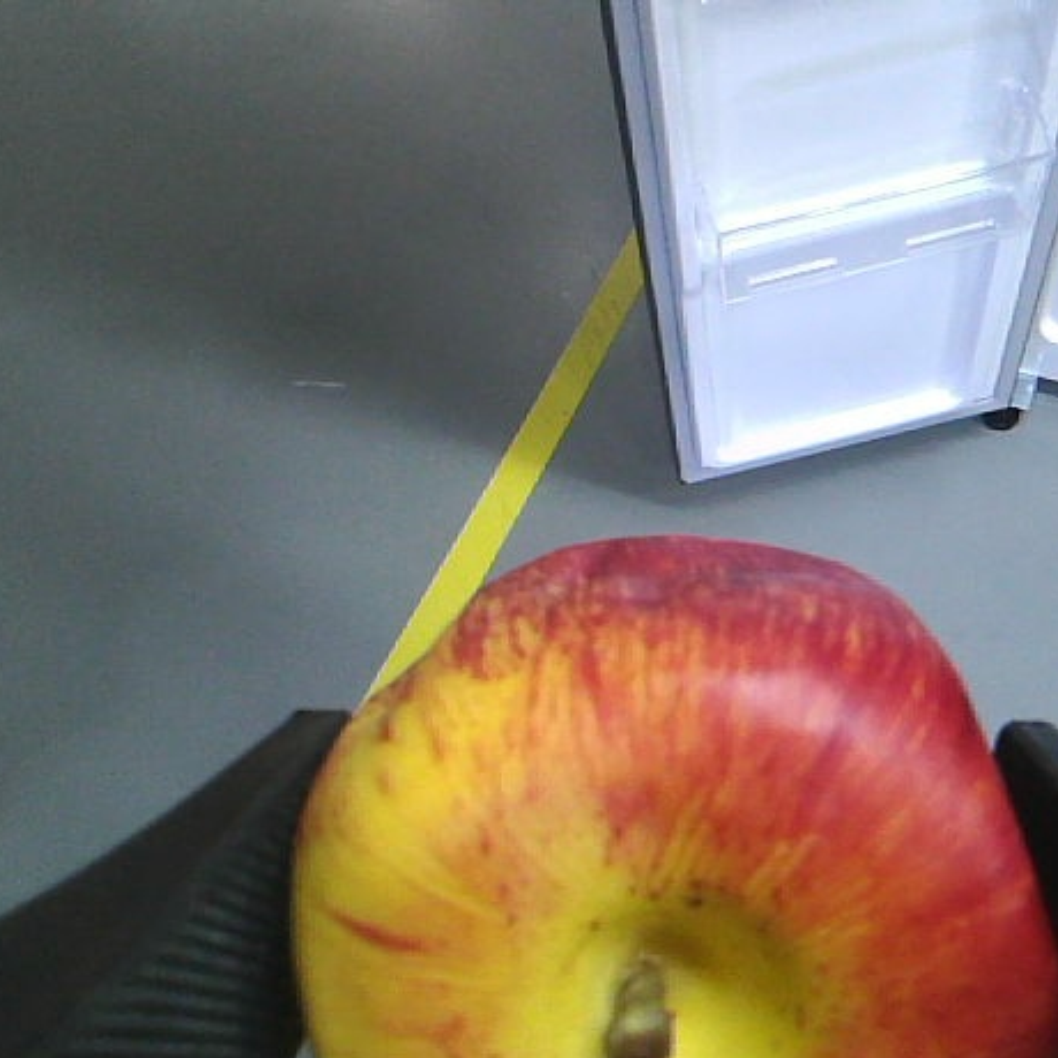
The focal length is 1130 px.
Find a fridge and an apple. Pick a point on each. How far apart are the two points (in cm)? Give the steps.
Fridge: pixel (921, 208), depth ≈ 95.6 cm
Apple: pixel (670, 838), depth ≈ 9.3 cm
Offset across the image ≈ 35.0 cm
Depth offset = 95.6 - 9.3 = 86.3 cm
Total distance = √(offset across the image² + depth offset²) = √(35.0² + 86.3²) = 93.1 cm
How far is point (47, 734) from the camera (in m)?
1.256
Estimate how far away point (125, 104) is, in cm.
185.1
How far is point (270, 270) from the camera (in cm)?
161.4
